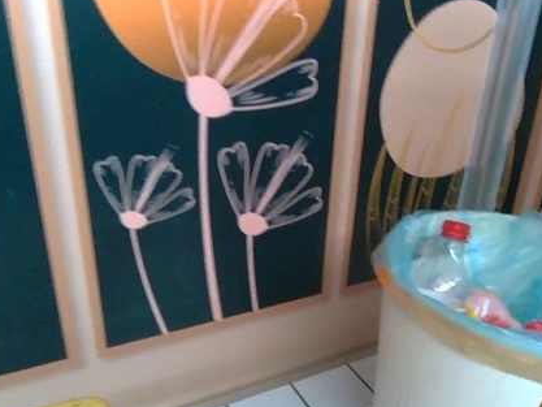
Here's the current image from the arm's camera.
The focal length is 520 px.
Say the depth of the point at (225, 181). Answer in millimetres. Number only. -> 625
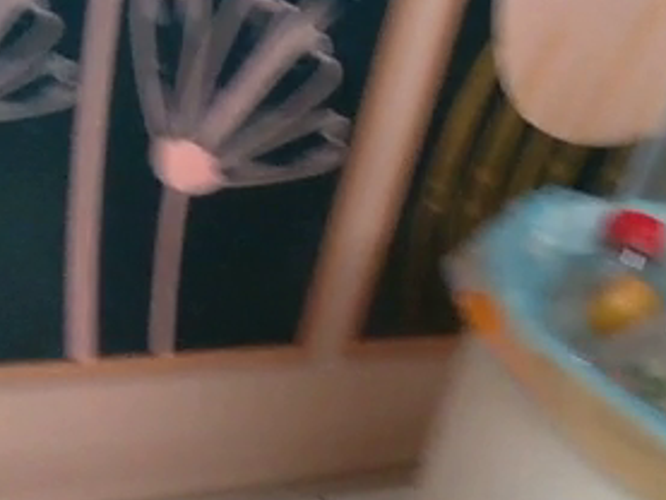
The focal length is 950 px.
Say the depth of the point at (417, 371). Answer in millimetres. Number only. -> 755
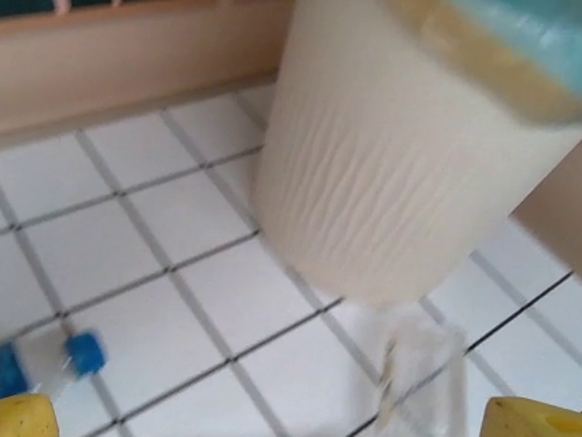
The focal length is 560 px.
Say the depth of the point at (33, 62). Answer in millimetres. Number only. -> 532
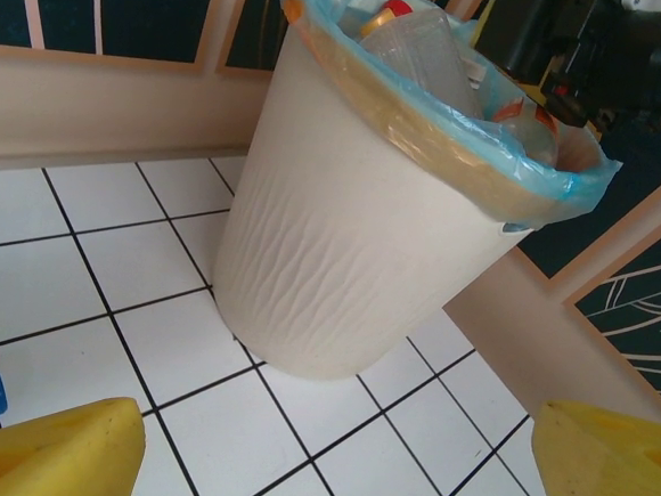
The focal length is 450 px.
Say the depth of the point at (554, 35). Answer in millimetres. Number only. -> 266
